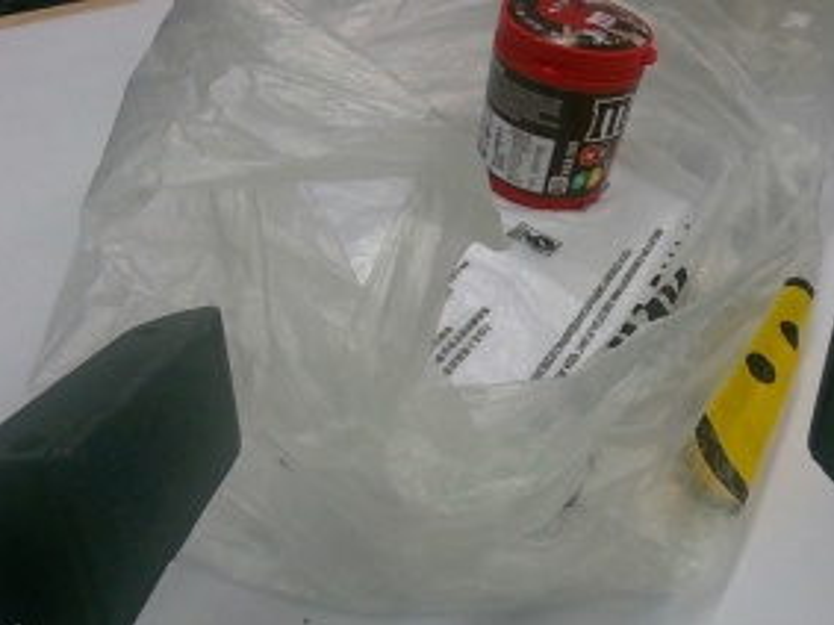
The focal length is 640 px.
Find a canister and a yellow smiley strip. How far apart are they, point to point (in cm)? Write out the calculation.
Canister: pixel (564, 95), depth ≈ 25.4 cm
Yellow smiley strip: pixel (747, 390), depth ≈ 20.2 cm
Difference in the image plane ≈ 12.5 cm
Depth difference = 25.4 - 20.2 = 5.2 cm
Straight-line distance = sqrt(difference in the image plane^2 + depth difference^2) = sqrt(12.5^2 + 5.2^2) = 13.5 cm
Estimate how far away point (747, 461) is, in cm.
18.6
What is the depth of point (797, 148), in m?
0.31
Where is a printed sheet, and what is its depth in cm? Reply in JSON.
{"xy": [564, 296], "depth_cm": 25.8}
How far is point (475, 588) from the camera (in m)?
0.16
